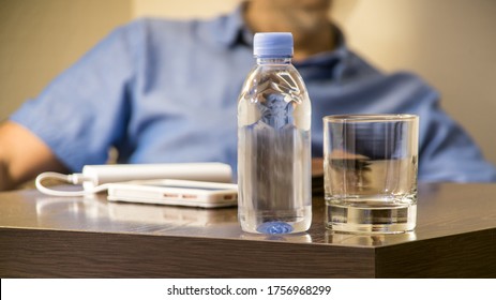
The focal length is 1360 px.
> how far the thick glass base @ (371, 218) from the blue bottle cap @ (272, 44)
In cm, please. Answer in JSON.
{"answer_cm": 15.6}
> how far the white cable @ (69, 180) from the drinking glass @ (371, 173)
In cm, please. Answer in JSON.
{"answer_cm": 47.1}
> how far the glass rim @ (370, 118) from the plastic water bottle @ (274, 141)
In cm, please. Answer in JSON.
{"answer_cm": 8.7}
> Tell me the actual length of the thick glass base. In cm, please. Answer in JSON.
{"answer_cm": 6.9}
